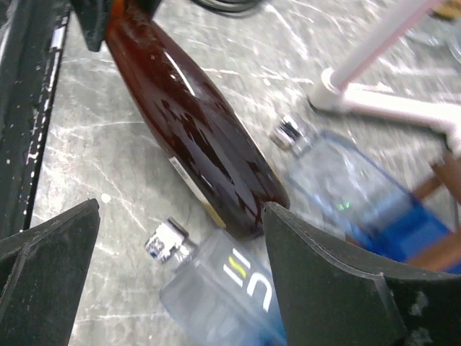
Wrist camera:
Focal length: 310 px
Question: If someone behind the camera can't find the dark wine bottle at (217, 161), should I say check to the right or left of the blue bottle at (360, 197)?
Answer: left

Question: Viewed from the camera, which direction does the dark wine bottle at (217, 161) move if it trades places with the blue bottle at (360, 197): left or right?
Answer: right

